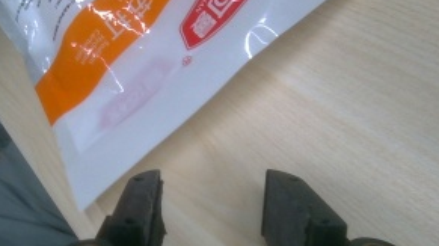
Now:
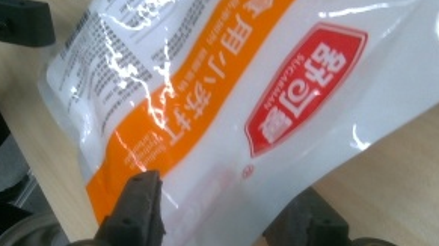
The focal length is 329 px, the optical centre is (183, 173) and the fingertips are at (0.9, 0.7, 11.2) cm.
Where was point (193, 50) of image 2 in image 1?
out of view
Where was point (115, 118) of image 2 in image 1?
[66, 20]
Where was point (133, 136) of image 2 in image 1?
[81, 35]
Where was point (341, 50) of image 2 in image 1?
out of view
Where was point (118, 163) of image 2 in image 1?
[69, 60]
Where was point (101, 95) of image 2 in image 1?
[53, 1]
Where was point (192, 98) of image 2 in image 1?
[134, 4]
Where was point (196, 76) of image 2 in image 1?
out of view
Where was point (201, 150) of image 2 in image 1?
[141, 44]
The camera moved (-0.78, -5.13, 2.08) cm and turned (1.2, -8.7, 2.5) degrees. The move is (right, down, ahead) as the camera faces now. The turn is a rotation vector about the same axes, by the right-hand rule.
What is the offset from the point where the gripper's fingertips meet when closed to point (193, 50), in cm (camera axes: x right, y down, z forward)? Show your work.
Match in image 1: out of view, so can't triangulate
Depth ≈ 14.5 cm
Right of the camera = (x - centre x) × depth / focal length = (193 - 183) × 14.5 / 329 = 0.4 cm
Down from the camera = (y - centre y) × depth / focal length = (50 - 173) × 14.5 / 329 = -5.4 cm
From the fingertips = (right, down, depth) - fingertips = (0.4, -5.4, 14.5) - (0.9, 0.7, 11.2) = (-0.5, -6.1, 3.3) cm
Between the fingers? no
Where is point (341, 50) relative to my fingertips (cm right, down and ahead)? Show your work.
Match in image 1: out of view, so can't triangulate
Depth ≈ 9.9 cm
Right of the camera = (x - centre x) × depth / focal length = (341 - 183) × 9.9 / 329 = 4.8 cm
Down from the camera = (y - centre y) × depth / focal length = (50 - 173) × 9.9 / 329 = -3.7 cm
From the fingertips = (right, down, depth) - fingertips = (4.8, -3.7, 9.9) - (0.9, 0.7, 11.2) = (3.9, -4.4, -1.3) cm
Between the fingers? no
